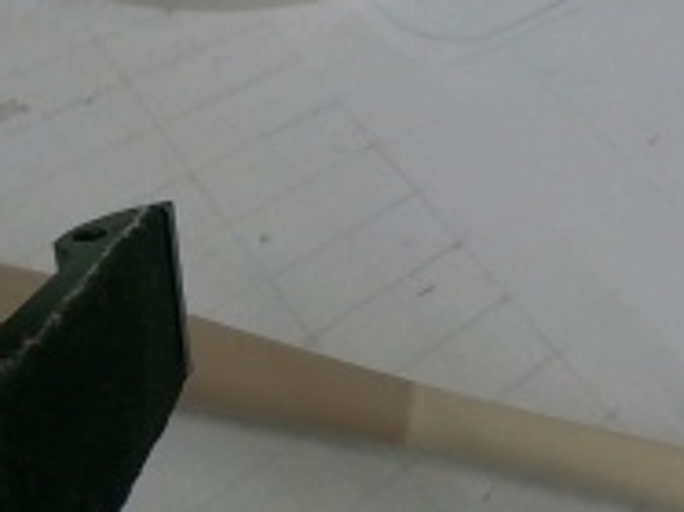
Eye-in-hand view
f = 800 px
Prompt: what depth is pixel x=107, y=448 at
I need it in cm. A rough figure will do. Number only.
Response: 8

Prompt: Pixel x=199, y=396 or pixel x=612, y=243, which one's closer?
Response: pixel x=199, y=396

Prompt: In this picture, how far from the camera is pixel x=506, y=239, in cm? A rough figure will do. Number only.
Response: 21

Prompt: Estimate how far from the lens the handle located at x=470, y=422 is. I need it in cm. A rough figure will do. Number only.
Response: 18

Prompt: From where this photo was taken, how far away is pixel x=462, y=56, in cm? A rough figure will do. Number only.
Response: 25

